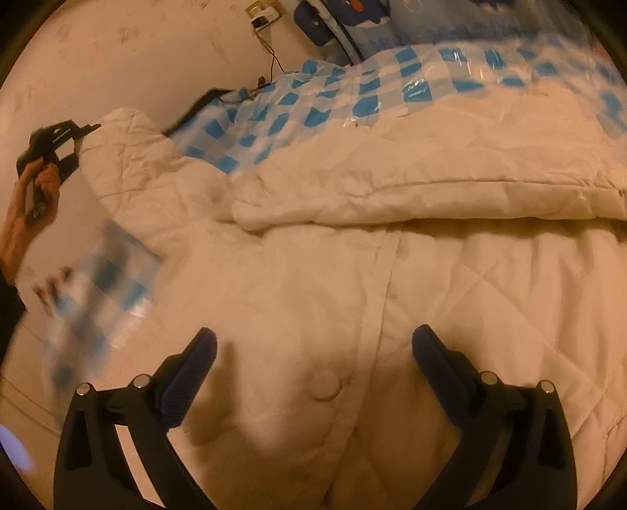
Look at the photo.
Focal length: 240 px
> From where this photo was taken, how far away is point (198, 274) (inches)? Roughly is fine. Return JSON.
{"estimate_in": 9}
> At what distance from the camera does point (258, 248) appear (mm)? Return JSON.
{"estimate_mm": 202}
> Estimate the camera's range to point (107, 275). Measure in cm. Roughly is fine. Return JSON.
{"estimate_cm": 33}
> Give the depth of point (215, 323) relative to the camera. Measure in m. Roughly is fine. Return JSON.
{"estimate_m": 0.16}
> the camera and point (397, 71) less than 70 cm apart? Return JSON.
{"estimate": true}
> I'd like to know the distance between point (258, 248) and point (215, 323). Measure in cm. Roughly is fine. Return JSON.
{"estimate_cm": 7}
